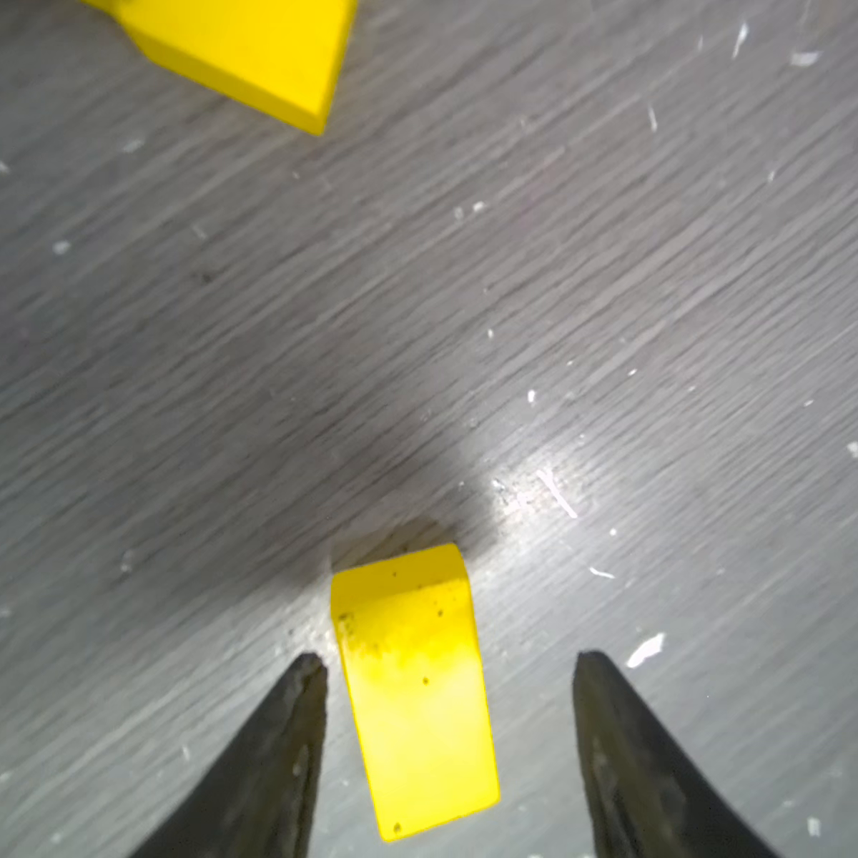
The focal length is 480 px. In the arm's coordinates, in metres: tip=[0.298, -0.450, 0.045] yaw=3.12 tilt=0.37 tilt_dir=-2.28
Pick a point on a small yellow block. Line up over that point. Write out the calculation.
Small yellow block: at (416, 691)
Where the gripper would land: (433, 656)
Error right in the image ≈ -0.003 m
Error up in the image ≈ -0.008 m
Image right, in the arm's axes = (cos(yaw), sin(yaw)) = (cos(3.12), sin(3.12)) = (-1.000, 0.022)
Image up, in the arm's axes = (-sin(yaw), cos(yaw)) = (-0.022, -1.000)
Move = error right × image right + error up × image up = -0.003 × (-1.000, 0.022) + (-0.008) × (-0.022, -1.000) = (0.003, 0.008) m
Goal = tip + move = (0.298, -0.450) + (0.003, 0.008) = (0.301, -0.442) m
Distance to move = √(0.003² + 0.008²) = 0.009 m
Lined up to begin with (within 0.02 m)? 0.009 < 0.02, so yes
